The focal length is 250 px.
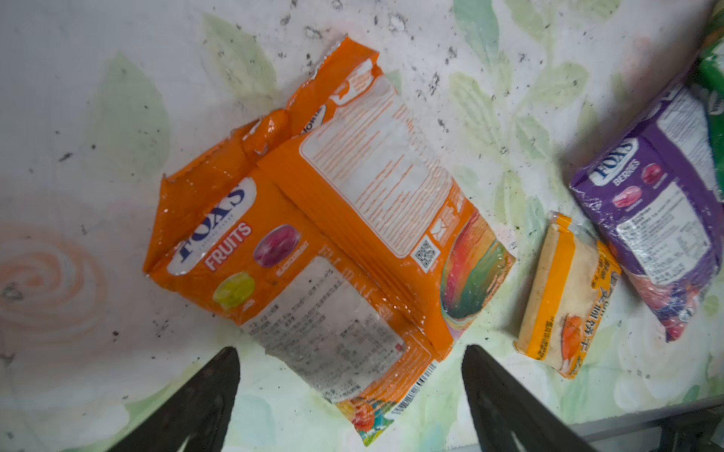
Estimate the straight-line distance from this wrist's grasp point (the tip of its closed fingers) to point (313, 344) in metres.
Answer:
0.018

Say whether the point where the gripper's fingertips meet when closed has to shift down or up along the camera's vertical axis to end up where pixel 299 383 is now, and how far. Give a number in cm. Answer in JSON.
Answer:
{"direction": "down", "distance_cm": 3.1}

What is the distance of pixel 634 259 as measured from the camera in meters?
0.184

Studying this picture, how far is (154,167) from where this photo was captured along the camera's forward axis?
0.108 m

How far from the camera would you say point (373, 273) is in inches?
4.05

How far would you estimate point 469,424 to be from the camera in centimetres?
17.1

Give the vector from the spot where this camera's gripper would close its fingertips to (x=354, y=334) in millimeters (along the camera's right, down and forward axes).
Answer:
(0, -6, 8)

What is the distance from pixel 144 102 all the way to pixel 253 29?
55 millimetres

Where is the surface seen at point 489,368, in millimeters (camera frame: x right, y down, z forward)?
(43, 44, 80)

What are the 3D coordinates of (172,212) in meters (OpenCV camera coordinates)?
(-0.067, -0.002, 0.093)

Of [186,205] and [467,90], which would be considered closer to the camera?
[186,205]

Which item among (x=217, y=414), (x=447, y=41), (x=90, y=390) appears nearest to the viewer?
(x=217, y=414)

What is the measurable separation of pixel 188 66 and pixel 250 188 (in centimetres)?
6.1

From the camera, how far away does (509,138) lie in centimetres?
16.4

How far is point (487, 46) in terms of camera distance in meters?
0.153

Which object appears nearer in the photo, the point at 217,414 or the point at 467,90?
the point at 217,414

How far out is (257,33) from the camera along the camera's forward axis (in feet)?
0.380

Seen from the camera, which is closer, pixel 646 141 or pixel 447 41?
pixel 447 41

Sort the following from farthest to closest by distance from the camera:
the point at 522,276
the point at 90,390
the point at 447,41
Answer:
the point at 522,276 > the point at 447,41 > the point at 90,390

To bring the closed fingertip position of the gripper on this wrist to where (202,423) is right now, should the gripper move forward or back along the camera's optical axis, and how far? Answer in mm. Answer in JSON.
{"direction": "back", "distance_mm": 17}

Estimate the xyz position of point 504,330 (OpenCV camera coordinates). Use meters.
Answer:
(0.103, 0.072, 0.175)

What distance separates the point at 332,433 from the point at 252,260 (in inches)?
4.39

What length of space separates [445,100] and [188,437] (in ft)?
0.570

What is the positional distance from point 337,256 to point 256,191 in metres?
0.038

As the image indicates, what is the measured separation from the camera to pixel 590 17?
18.0 cm

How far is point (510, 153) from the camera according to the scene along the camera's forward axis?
0.165 meters

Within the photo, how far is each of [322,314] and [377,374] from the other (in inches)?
1.48
